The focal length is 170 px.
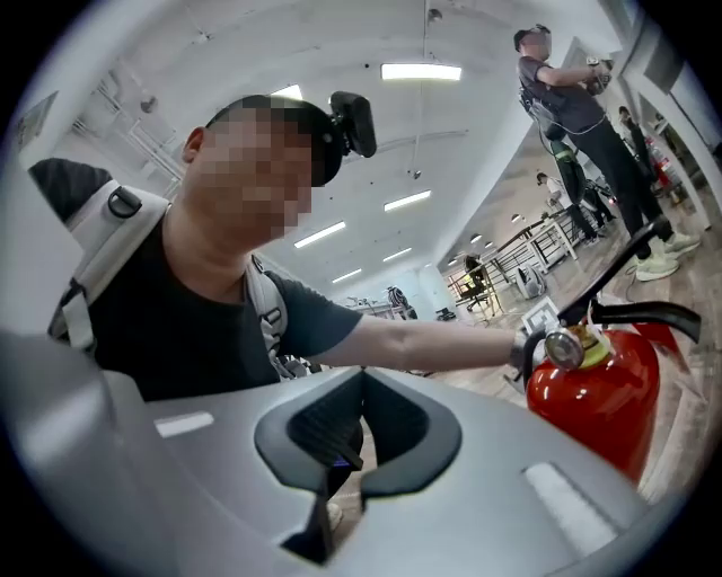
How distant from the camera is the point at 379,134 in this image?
2.472 m

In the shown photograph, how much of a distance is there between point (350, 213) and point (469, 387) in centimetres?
458.2

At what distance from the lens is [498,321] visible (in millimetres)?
1663

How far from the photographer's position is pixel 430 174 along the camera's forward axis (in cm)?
379.2

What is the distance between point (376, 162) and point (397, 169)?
0.647 metres

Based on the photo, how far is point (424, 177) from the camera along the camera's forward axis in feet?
12.746

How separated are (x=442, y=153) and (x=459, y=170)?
0.854 m

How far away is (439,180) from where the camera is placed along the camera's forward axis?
13.318 feet

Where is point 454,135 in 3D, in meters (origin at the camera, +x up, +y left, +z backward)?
(3.246, -1.940, -2.769)

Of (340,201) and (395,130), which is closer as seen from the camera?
(395,130)

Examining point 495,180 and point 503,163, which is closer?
point 503,163

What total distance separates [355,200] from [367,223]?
1137mm

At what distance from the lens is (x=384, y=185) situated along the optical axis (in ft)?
12.830

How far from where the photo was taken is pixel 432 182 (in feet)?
13.359

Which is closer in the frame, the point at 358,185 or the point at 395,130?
the point at 395,130

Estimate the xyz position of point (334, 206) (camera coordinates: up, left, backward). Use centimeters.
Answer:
(193.2, 76.5, -400.9)

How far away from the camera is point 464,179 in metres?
3.728
